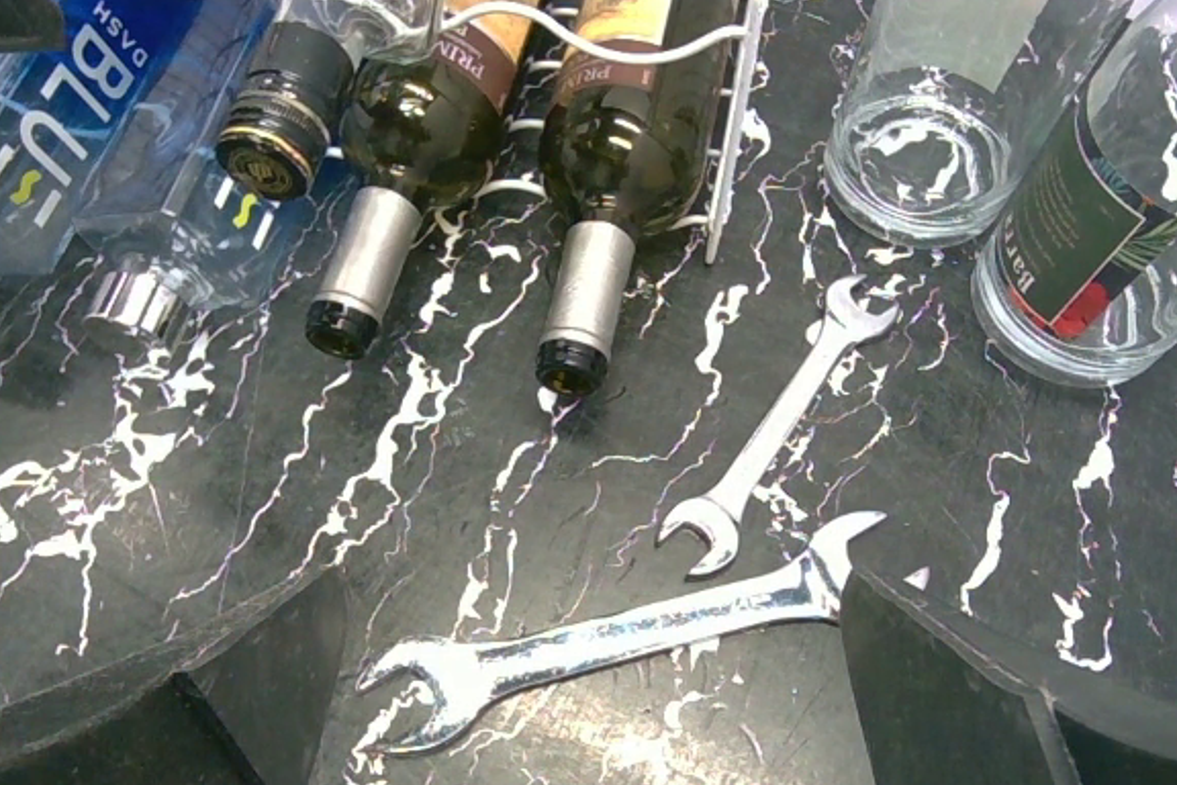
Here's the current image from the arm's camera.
Identify whichever of the wine bottle at (426, 117) and the ribbed black cap at (274, 137) lies farther from the camera. Tell me briefly.
Answer: The farther one is the wine bottle.
Quick check: width of the ribbed black cap at (274, 137) in inches? A rough figure will do. Tell me briefly.
Answer: That'd be about 1 in.
how long is the ribbed black cap at (274, 137) actually, not in the image
Measure in inches. A rough figure will do. Tell me briefly.
Answer: Around 2 in, longest side.
